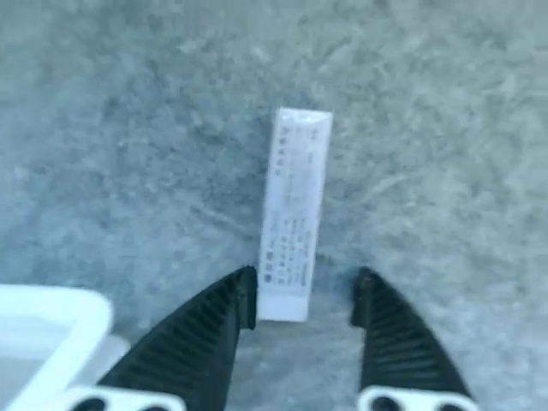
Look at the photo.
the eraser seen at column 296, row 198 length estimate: 6.8 centimeters
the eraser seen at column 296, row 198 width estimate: 1.8 centimeters
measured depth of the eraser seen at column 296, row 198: 12.2 centimeters
